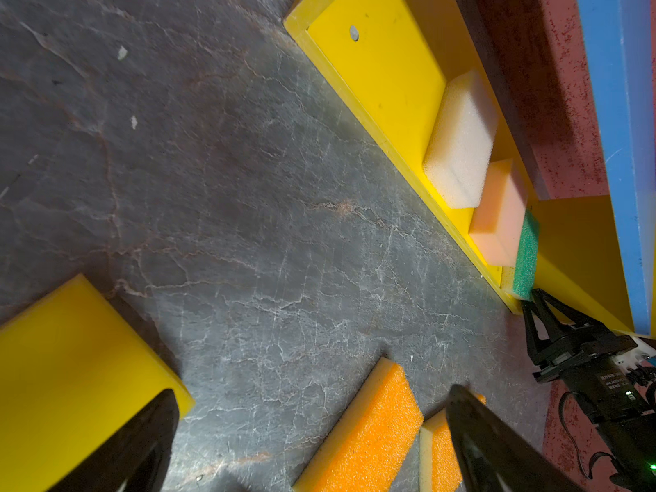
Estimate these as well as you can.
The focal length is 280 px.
**To crop this photo so the orange sponge at <357, 460> is cut out but the green sponge at <516, 277> stays in, which side should be trimmed: left or right?**
Left.

**If the gripper moved sideways into the green sponge at <516, 277>, which side of the gripper, left or right, would lead into the contact, as the camera sees it?**
Right.

**Would the camera flash's light be stronger by the time it reached the green sponge at <516, 277> than at the orange sponge at <357, 460>?**
No.

